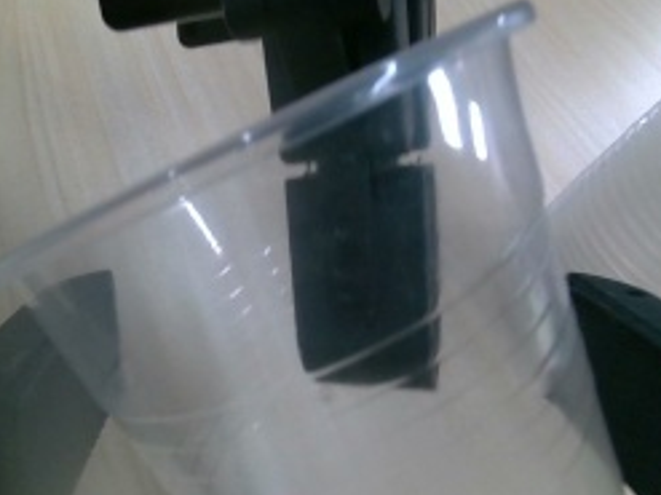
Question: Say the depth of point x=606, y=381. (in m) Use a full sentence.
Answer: Point x=606, y=381 lies at roughly 0.090 m from the camera.

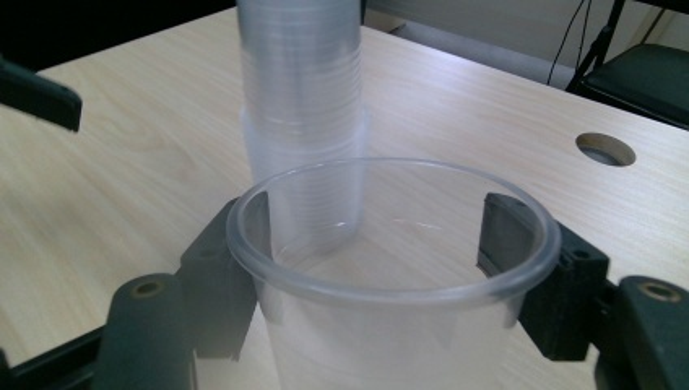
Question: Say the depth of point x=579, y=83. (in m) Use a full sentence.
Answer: Point x=579, y=83 lies at roughly 0.930 m from the camera.

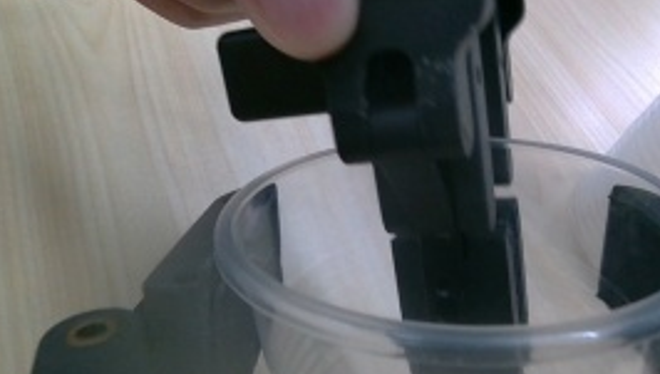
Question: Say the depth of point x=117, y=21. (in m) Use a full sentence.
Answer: Point x=117, y=21 lies at roughly 0.263 m from the camera.

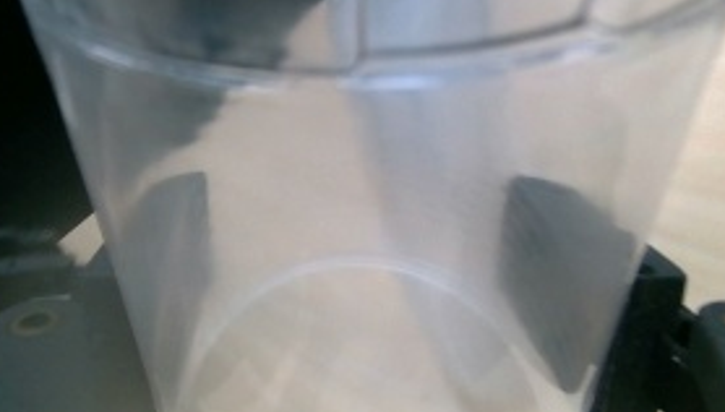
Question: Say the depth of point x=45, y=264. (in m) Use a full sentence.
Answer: Point x=45, y=264 lies at roughly 0.246 m from the camera.

